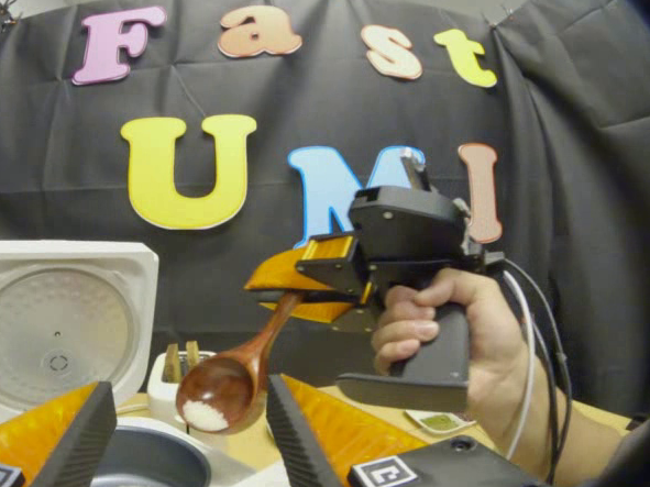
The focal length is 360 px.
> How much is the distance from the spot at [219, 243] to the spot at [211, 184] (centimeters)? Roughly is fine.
About 17 cm.
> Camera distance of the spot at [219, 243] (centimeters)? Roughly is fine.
About 81 cm.
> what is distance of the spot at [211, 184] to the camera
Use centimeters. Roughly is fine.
About 82 cm.
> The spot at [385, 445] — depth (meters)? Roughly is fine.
About 0.10 m.
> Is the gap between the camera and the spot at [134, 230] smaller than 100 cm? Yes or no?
Yes.
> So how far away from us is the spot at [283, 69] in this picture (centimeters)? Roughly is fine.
About 87 cm.
